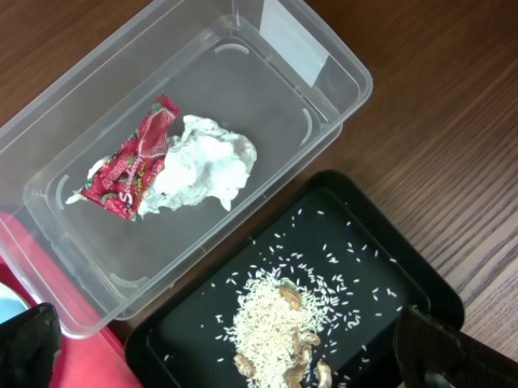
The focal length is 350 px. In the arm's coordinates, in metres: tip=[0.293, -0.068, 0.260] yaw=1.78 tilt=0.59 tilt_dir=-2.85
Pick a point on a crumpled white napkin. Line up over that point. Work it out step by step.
Crumpled white napkin: at (203, 167)
Where the gripper would land: (242, 269)
Gap right in the picture ≈ -0.040 m
Gap up in the picture ≈ 0.102 m
Picture right, in the arm's axes = (cos(yaw), sin(yaw)) = (cos(1.78), sin(1.78)) = (-0.208, 0.978)
Picture up, in the arm's axes = (-sin(yaw), cos(yaw)) = (-0.978, -0.208)
Move = gap right × picture right + gap up × picture up = -0.040 × (-0.208, 0.978) + 0.102 × (-0.978, -0.208) = (-0.091, -0.060) m
New position = tip + move = (0.293, -0.068) + (-0.091, -0.060) = (0.202, -0.128) m
Length of the move = √((-0.091)² + (-0.060)²) = 0.109 m
Already lined up (within 0.02 m)? 0.109 ≥ 0.02, so no
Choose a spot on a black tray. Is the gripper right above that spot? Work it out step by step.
Black tray: at (392, 268)
Where the gripper would land: (242, 269)
Gap right in the picture ≈ 0.150 m
Gap up in the picture ≈ 0.001 m
Picture right, in the arm's axes = (cos(yaw), sin(yaw)) = (cos(1.78), sin(1.78)) = (-0.208, 0.978)
Picture up, in the arm's axes = (-sin(yaw), cos(yaw)) = (-0.978, -0.208)
Move = gap right × picture right + gap up × picture up = 0.150 × (-0.208, 0.978) + 0.001 × (-0.978, -0.208) = (-0.032, 0.146) m
New position = tip + move = (0.293, -0.068) + (-0.032, 0.146) = (0.261, 0.078) m
Length of the move = √((-0.032)² + 0.146²) = 0.149 m
Lined up (within 0.02 m)? 0.149 ≥ 0.02, so no
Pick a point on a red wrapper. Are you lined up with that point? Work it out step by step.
Red wrapper: at (132, 167)
Where the gripper would land: (242, 269)
Gap right in the picture ≈ -0.108 m
Gap up in the picture ≈ 0.100 m
Picture right, in the arm's axes = (cos(yaw), sin(yaw)) = (cos(1.78), sin(1.78)) = (-0.208, 0.978)
Picture up, in the arm's axes = (-sin(yaw), cos(yaw)) = (-0.978, -0.208)
Move = gap right × picture right + gap up × picture up = -0.108 × (-0.208, 0.978) + 0.100 × (-0.978, -0.208) = (-0.075, -0.126) m
New position = tip + move = (0.293, -0.068) + (-0.075, -0.126) = (0.218, -0.194) m
Length of the move = √((-0.075)² + (-0.126)²) = 0.147 m
Lined up (within 0.02 m)? 0.147 ≥ 0.02, so no
